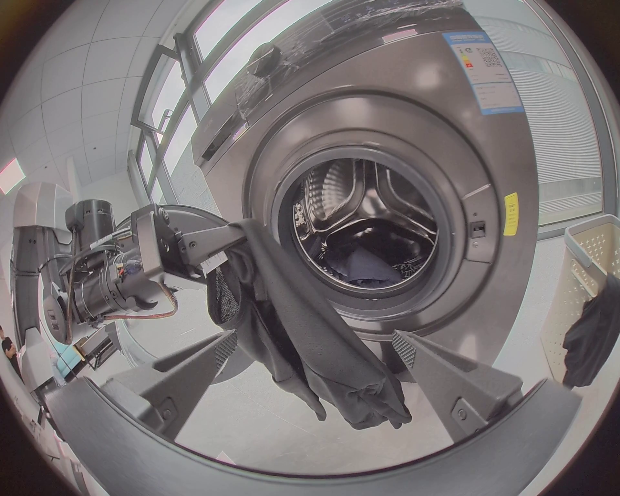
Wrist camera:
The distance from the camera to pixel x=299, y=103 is 7 inches.
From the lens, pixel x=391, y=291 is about 13 inches away.
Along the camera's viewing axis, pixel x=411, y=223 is 18 inches out.
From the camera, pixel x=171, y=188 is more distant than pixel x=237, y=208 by 66 inches.
